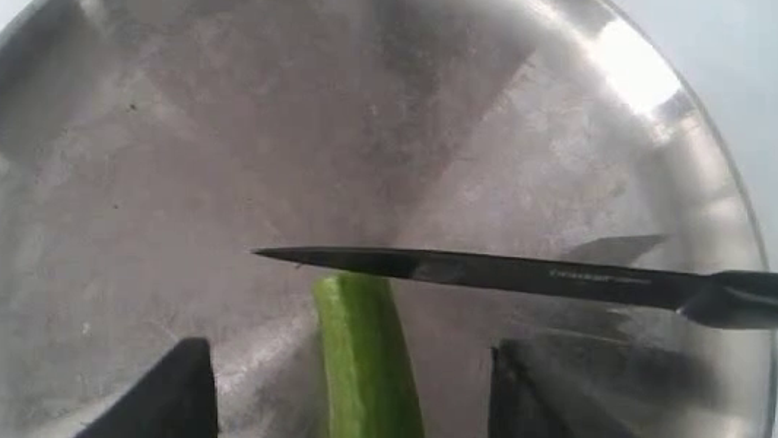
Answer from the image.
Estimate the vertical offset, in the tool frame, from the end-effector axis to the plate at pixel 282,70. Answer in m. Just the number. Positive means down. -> -0.028
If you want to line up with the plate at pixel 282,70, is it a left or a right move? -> left
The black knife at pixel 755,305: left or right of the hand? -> right
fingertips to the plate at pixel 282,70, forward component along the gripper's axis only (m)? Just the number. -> 0.141
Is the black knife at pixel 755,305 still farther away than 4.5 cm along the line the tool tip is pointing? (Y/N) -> Y
